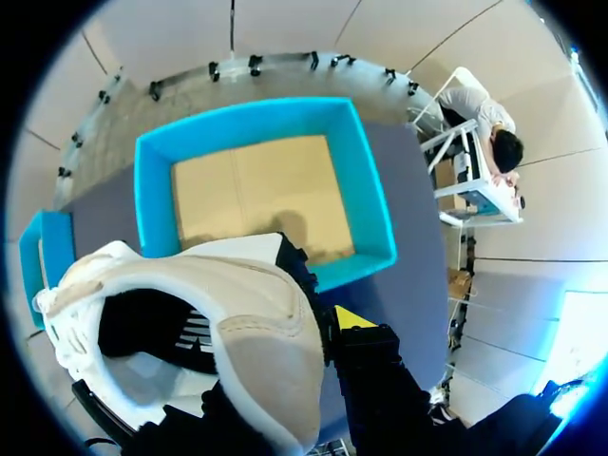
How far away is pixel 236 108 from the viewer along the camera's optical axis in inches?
9.54

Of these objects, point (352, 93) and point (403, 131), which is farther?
point (352, 93)

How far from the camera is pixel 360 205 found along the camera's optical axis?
1.206 ft

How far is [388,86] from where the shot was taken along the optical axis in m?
1.50

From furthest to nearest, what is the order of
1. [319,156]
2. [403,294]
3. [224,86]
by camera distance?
[224,86]
[403,294]
[319,156]

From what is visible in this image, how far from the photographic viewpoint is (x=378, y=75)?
4.847 ft

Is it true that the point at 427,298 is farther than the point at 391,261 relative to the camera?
Yes

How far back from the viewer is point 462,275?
52.87 inches

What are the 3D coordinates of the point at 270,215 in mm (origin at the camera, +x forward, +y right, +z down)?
(386, -92, -37)

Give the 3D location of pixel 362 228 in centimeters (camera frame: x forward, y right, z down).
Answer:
(38.2, 8.8, -1.0)

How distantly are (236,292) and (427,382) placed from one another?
2.742 ft

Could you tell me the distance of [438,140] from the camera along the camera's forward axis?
3.312ft

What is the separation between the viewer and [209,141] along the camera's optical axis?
302mm

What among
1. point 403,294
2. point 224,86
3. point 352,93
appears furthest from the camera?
point 352,93

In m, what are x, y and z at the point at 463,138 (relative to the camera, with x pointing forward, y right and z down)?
(0.807, 0.821, -0.538)

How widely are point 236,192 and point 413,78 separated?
2161 millimetres

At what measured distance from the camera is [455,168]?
89.3 cm

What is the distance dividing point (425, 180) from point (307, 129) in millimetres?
371

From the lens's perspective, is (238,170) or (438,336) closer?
(238,170)

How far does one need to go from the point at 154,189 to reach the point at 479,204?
1.46 m

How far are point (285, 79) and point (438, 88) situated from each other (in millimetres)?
1479

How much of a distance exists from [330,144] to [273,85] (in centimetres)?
124.3

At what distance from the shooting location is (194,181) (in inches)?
13.44
